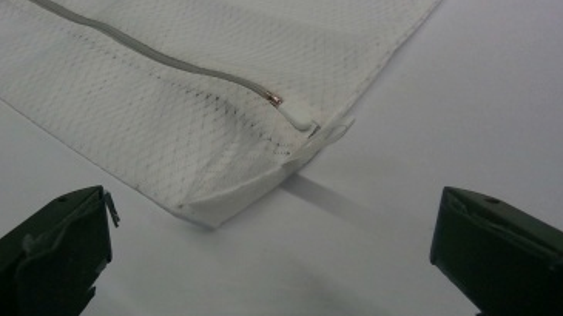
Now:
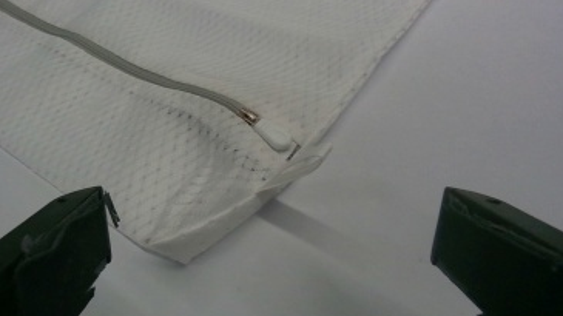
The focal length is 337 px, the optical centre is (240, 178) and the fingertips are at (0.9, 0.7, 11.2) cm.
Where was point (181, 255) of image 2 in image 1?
[212, 218]
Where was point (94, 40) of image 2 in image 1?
[122, 30]
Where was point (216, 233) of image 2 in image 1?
[246, 198]
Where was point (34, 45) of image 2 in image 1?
[64, 33]
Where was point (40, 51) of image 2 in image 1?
[70, 38]
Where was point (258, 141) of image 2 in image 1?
[282, 120]
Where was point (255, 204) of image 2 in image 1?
[280, 174]
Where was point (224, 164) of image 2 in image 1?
[251, 138]
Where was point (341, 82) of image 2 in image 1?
[356, 71]
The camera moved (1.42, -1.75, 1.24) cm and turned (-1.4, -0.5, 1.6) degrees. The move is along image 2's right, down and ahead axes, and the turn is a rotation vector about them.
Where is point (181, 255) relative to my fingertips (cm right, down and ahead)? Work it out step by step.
Same point in image 1: (212, 218)
Lens distortion: small
Without the rotation = (212, 218) rotated by (1.4, 0.5, -1.6) degrees = (216, 210)
Shift in y = 210 − 255 = -45 px
Pixels from centre = 210 − 178 = 32 px
Depth = (focal length × move down − pixels from centre × move ahead) ÷ shift = (337 × (-1.75) − 32 × 1.24) ÷ (-45) = (-589.75 − 39.68) ÷ (-45) = -629.43 ÷ (-45) = 14.0 cm
Right of the camera = (x − centre x) × depth ÷ focal length = (181 − 240) × 14.0 ÷ 337 = -2.5 cm
Down from the camera = (y − centre y) × depth ÷ focal length = (255 − 178) × 14.0 ÷ 337 = 3.2 cm
From the fingertips = (right, down, depth) − fingertips = (-2.5, 3.2, 14.0) − (0.9, 0.7, 11.2) = (-3.4, 2.5, 2.8) cm
Between the fingers? no
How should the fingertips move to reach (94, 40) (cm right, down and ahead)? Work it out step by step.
Same point in image 1: (122, 30)
Lens distortion: small
Without the rotation = (122, 30) rotated by (1.4, 0.5, -1.6) degrees = (120, 24)
Shift in x = 120 − 94 = 26 px
Pixels from centre = 120 − 240 = -120 px
Depth = (focal length × move right − pixels from centre × move ahead) ÷ shift = (337 × 1.42 − (-120) × 1.24) ÷ 26 = (478.54 − (-148.8)) ÷ 26 = 627.34 ÷ 26 = 24.1 cm
Right of the camera = (x − centre x) × depth ÷ focal length = (94 − 240) × 24.1 ÷ 337 = -10.4 cm
Down from the camera = (y − centre y) × depth ÷ focal length = (40 − 178) × 24.1 ÷ 337 = -9.9 cm
From the fingertips = (right, down, depth) − fingertips = (-10.4, -9.9, 24.1) − (0.9, 0.7, 11.2) = (-11.3, -10.6, 12.9) cm
Between the fingers? no
